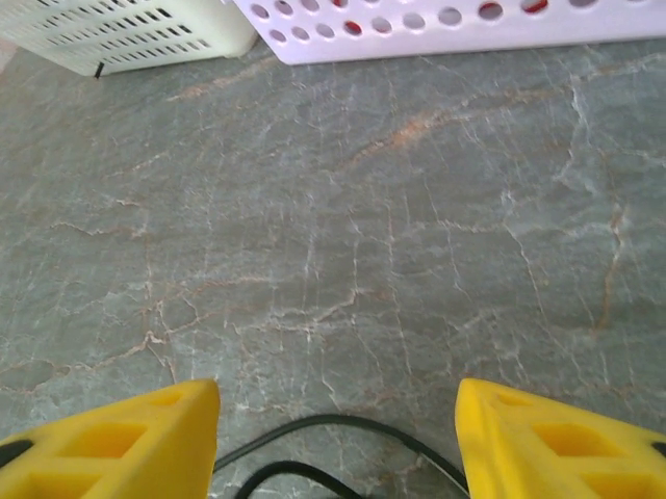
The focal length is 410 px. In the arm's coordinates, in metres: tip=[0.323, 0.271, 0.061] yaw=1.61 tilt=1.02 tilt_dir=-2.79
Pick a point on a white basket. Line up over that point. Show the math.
White basket: pixel (126, 35)
Spot straight below the gripper: (400, 416)
Gap right in the picture ≈ -0.143 m
Gap up in the picture ≈ 0.219 m
Picture right, in the arm's axes = (cos(yaw), sin(yaw)) = (cos(1.61), sin(1.61)) = (-0.039, 0.999)
Picture up, in the arm's axes = (-sin(yaw), cos(yaw)) = (-0.999, -0.039)
Move = gap right · picture right + gap up · picture up = -0.143 · (-0.039, 0.999) + 0.219 · (-0.999, -0.039) = (-0.213, -0.151) m
New position = tip + move = (0.323, 0.271) + (-0.213, -0.151) = (0.110, 0.120) m
Distance to move = √((-0.213)² + (-0.151)²) = 0.261 m
Already lined up (within 0.02 m)? 0.261 ≥ 0.02, so no
